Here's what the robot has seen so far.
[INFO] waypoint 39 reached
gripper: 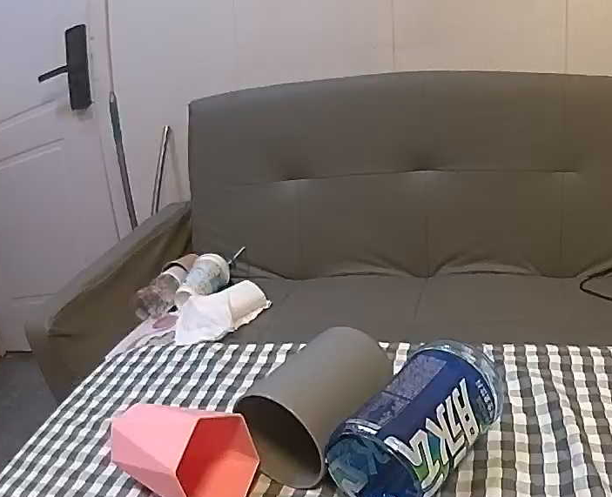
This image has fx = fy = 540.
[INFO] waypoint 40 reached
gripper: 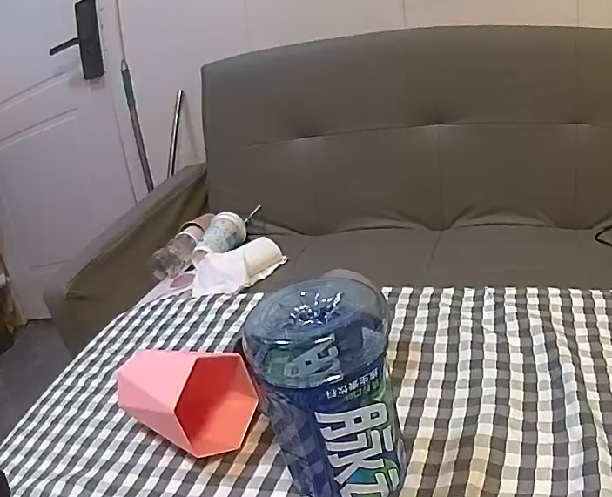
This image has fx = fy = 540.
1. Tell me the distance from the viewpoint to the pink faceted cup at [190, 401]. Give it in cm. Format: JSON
{"result_cm": 30.5}
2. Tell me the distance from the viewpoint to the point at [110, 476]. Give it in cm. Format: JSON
{"result_cm": 32.8}
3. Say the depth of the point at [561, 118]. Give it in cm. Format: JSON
{"result_cm": 101.2}
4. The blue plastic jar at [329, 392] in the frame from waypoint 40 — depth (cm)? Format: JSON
{"result_cm": 23.1}
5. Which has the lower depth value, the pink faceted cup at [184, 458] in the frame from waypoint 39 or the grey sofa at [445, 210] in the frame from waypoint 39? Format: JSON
{"result": "pink faceted cup"}
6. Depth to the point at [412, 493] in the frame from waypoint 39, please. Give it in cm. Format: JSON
{"result_cm": 24.9}
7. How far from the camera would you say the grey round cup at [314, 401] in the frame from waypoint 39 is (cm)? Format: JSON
{"result_cm": 30.2}
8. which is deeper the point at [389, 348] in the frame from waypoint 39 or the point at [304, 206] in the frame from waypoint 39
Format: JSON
{"result": "point at [304, 206] in the frame from waypoint 39"}
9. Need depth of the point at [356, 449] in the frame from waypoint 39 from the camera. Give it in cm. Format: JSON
{"result_cm": 26.4}
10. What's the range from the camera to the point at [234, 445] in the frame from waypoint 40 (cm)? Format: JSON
{"result_cm": 32.5}
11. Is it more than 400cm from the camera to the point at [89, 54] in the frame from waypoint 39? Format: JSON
{"result": false}
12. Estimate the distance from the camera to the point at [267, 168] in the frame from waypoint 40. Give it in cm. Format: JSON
{"result_cm": 127.7}
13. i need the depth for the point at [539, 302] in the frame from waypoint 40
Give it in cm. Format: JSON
{"result_cm": 40.5}
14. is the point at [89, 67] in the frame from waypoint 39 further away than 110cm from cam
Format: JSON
{"result": true}
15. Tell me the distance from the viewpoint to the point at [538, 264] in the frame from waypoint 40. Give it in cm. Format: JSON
{"result_cm": 90.6}
